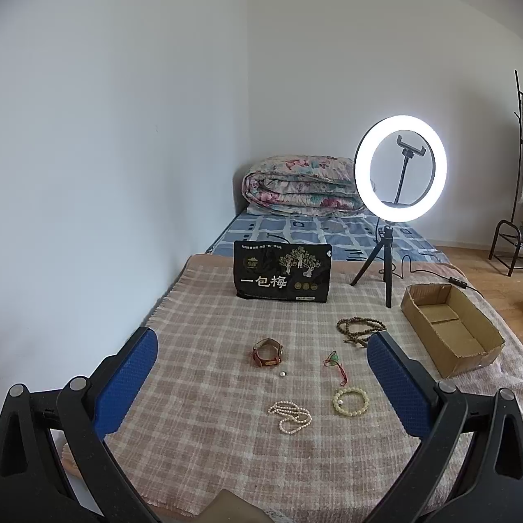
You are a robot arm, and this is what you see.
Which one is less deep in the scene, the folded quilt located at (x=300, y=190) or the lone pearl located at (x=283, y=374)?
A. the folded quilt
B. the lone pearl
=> B
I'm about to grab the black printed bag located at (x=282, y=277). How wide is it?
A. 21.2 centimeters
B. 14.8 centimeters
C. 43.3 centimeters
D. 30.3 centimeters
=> B
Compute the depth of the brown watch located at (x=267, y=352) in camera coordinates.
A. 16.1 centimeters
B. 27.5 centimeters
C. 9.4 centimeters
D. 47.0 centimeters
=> D
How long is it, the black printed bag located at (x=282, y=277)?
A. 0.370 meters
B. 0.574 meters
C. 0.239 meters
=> C
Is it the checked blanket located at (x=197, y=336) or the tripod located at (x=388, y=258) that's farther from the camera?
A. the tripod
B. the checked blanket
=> A
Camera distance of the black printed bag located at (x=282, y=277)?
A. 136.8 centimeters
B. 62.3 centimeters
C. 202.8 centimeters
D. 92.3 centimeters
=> B
